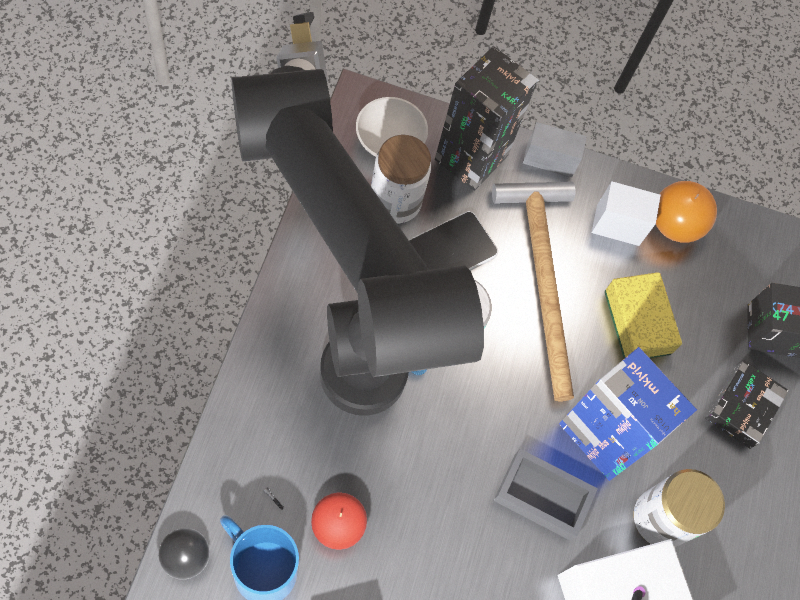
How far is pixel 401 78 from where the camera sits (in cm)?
253.6

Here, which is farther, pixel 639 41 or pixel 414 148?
pixel 639 41

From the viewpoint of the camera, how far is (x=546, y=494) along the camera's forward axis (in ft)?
4.147

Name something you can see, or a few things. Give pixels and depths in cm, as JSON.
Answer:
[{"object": "ball", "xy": [184, 553], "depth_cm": 114.0}, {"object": "box", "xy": [484, 117], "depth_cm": 127.1}]

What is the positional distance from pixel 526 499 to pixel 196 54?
163.1cm

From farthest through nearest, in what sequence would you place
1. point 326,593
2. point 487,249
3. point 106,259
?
1. point 106,259
2. point 487,249
3. point 326,593

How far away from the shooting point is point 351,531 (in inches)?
46.12

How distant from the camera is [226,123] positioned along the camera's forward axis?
7.991 ft

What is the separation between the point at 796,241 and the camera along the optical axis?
1.443m

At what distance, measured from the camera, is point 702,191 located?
1370 millimetres

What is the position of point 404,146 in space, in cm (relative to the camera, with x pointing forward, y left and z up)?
(129.4, -0.6, 19.2)

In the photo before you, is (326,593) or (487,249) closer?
(326,593)

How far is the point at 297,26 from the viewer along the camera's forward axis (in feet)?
3.928

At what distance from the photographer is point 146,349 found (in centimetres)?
220.4

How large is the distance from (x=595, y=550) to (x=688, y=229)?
0.438 metres

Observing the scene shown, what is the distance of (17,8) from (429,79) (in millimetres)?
1011

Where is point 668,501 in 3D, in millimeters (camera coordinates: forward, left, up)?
(1166, -303, -228)

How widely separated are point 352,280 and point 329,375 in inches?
14.87
